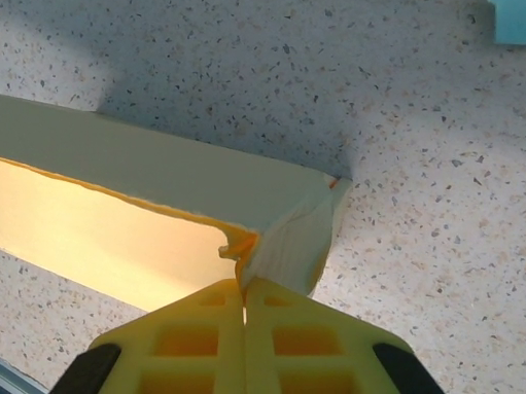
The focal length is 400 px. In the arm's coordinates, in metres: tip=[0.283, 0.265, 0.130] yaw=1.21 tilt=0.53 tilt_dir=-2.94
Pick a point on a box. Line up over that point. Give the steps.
Box: pixel (103, 173)
Where the gripper would land: (259, 282)
Offset right in the picture ≈ -0.042 m
Offset up in the picture ≈ 0.028 m
Picture right, in the arm's axes = (cos(yaw), sin(yaw)) = (cos(1.21), sin(1.21)) = (0.353, 0.936)
Picture up, in the arm's axes = (-sin(yaw), cos(yaw)) = (-0.936, 0.353)
Move = offset right * picture right + offset up * picture up = -0.042 * (0.353, 0.936) + 0.028 * (-0.936, 0.353) = (-0.041, -0.029) m
Target = tip + move = (0.283, 0.265) + (-0.041, -0.029) = (0.242, 0.236) m
Length of the move = sqrt((-0.041)^2 + (-0.029)^2) = 0.050 m
Lined up before the move (within 0.02 m)? 0.050 >= 0.02, so no
